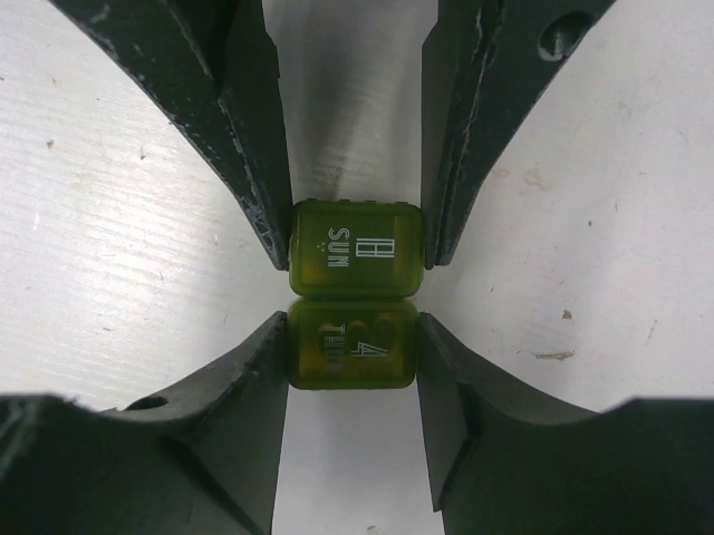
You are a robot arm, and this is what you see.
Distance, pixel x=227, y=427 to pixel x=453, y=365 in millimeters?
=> 50
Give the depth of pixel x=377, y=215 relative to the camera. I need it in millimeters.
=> 128
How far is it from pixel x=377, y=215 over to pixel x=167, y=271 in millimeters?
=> 76
